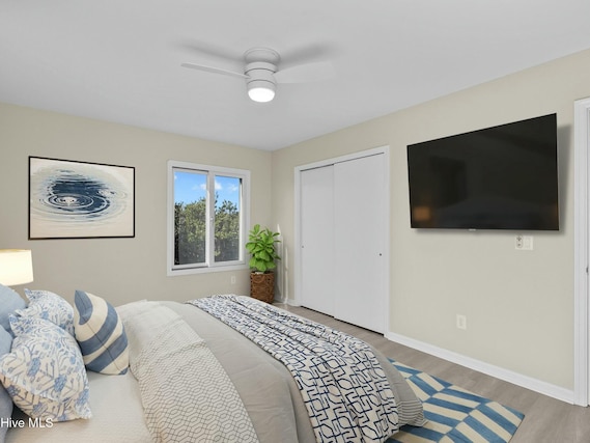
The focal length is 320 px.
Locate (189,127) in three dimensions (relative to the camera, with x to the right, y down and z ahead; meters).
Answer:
(-1.38, -1.23, 4.15)

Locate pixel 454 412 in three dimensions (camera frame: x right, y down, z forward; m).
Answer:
(1.11, 1.32, 2.24)

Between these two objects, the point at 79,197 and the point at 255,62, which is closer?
the point at 255,62

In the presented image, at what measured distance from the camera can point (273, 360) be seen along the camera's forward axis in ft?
5.77

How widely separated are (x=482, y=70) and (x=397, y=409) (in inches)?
104

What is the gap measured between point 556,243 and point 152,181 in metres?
4.35

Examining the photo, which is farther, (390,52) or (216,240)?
(216,240)

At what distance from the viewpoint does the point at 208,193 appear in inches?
190

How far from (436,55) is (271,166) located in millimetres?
3447

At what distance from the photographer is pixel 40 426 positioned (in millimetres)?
1164

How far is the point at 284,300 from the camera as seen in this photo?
528 centimetres

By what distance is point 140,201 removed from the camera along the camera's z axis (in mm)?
4165

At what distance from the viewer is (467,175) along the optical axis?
2.91 metres

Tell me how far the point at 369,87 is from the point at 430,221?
1428 mm

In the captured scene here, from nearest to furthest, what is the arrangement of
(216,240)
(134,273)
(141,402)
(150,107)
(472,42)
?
(141,402)
(472,42)
(150,107)
(134,273)
(216,240)

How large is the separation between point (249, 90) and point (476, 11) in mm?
1561

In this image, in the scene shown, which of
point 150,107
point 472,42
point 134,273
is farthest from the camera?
point 134,273

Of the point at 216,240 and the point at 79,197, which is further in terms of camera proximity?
the point at 216,240

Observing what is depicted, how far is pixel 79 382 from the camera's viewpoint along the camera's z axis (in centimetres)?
127

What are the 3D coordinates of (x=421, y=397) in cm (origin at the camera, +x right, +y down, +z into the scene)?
(95, 133, 243)

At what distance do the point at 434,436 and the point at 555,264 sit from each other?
1620 millimetres

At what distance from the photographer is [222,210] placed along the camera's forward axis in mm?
5014

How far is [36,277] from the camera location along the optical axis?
3.47m
